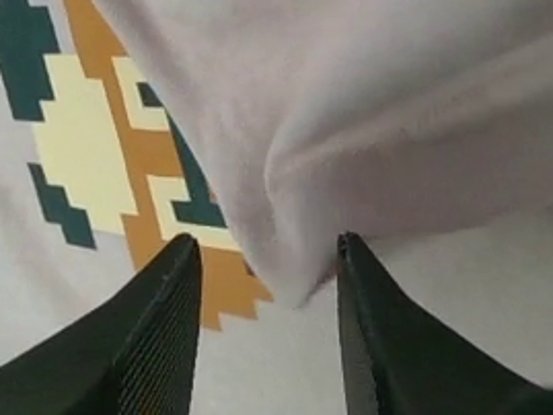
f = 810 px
Prompt: How much is the distance from the spot at (508,362) to the spot at (488,19) (cm)? Answer in a sentence.
Response: The 3D distance between the spot at (508,362) and the spot at (488,19) comes to 8.3 cm.

Prompt: Straight-line distance, the spot at (447,290) to the spot at (114,337) (cm)? Answer in a sentence.
Response: From the spot at (447,290) to the spot at (114,337) it is 10.6 cm.

Prompt: Would you say the spot at (488,19) or the spot at (231,292) is farther from the camera? Answer in a sentence.
Response: Ranking the spot at (488,19) and the spot at (231,292) by depth, the farther comes out as the spot at (231,292).

Prompt: Which one is closer to the lens, the spot at (508,362) or the spot at (288,335), in this image? Answer in a sentence.
Response: Comparing how far the spot at (508,362) and the spot at (288,335) are from the camera, the nearer is the spot at (508,362).

Prompt: For this image, is the spot at (447,290) less than 10 cm away from the camera? Yes or no?
Response: No.

Prompt: depth from camera for the spot at (114,337)
(Unit: cm) Answer in a sentence.
Response: The range from the camera to the spot at (114,337) is 9.8 cm.

Prompt: What's the camera depth reading for the spot at (319,393) (cm)? Answer in a sentence.
Response: In camera coordinates, the spot at (319,393) has a depth of 22.4 cm.

Prompt: I want to know how far the spot at (231,292) is from the spot at (288,335). (Unit: cm) Answer in a sentence.
Response: The straight-line distance between the spot at (231,292) and the spot at (288,335) is 2.0 cm.

